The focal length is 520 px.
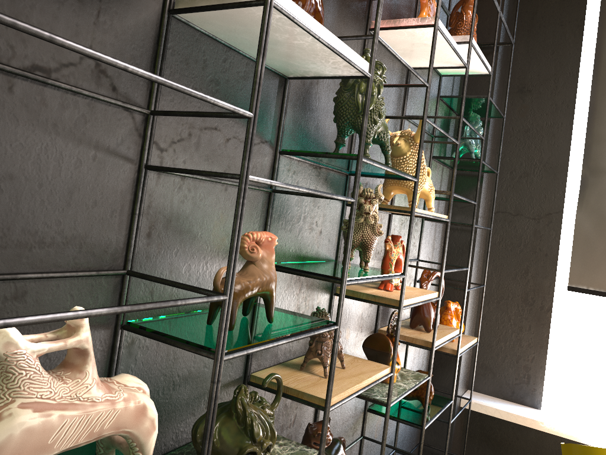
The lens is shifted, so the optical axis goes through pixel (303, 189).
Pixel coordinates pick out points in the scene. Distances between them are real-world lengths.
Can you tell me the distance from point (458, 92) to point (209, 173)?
8.34 ft

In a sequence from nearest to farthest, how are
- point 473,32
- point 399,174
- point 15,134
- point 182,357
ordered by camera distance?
point 15,134, point 182,357, point 399,174, point 473,32

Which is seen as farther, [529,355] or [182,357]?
[529,355]

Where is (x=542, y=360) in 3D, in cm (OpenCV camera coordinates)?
(147, 104, 320)

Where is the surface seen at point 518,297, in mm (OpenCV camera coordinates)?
(1361, 678, 3304)

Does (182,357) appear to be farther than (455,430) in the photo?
No

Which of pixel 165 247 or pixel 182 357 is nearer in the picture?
pixel 165 247

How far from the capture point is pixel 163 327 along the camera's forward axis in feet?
3.57

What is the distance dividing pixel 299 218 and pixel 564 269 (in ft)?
8.22

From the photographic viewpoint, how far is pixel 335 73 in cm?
143

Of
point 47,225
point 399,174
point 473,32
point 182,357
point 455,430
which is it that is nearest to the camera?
point 47,225

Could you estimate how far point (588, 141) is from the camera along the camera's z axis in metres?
3.21

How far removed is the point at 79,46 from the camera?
2.12 feet

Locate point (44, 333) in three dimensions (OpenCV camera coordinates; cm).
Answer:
(-40, 22, 80)

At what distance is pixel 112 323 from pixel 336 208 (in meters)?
1.00

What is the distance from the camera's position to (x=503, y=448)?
326 centimetres

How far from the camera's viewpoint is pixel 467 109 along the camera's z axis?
3074 mm

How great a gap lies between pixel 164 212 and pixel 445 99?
212 centimetres

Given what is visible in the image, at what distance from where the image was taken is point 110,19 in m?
1.00

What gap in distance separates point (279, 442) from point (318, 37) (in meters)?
1.03

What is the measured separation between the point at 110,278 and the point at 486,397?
293 cm

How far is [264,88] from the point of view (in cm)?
145

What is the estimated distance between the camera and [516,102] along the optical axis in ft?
11.3
